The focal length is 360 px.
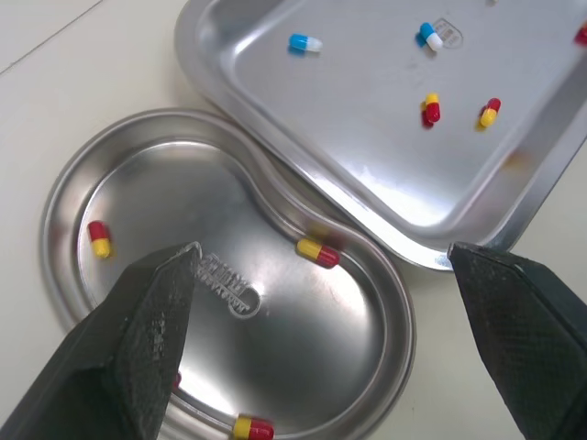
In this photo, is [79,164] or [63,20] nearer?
[79,164]

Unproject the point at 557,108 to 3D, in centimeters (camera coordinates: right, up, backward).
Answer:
(16.2, 7.0, -22.5)

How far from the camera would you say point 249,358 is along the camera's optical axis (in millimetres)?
166

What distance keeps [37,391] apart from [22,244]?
6.37 inches

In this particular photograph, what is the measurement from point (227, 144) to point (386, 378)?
5.37 inches

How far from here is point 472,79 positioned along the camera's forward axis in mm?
232

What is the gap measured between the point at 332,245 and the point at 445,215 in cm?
6.8

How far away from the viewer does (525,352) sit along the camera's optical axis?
70 mm

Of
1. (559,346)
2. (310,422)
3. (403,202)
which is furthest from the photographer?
(403,202)

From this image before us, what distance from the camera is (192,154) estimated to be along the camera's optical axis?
0.195 metres

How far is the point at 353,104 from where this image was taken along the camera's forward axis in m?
0.217

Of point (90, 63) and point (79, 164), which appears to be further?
point (90, 63)

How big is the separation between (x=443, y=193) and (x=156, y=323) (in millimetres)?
177

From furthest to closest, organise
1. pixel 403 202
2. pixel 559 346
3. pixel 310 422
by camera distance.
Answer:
pixel 403 202 → pixel 310 422 → pixel 559 346

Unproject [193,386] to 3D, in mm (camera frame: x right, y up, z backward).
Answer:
(-46, -73, -158)

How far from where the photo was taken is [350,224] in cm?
17.2

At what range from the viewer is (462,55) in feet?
0.777

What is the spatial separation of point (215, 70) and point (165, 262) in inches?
6.14

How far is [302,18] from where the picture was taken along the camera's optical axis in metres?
0.233

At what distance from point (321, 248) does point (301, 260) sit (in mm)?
12

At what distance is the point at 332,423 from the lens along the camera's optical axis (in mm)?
159

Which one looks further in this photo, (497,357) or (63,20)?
(63,20)

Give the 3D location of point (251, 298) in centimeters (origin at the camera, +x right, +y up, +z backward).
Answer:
(-2.2, -3.8, -17.6)
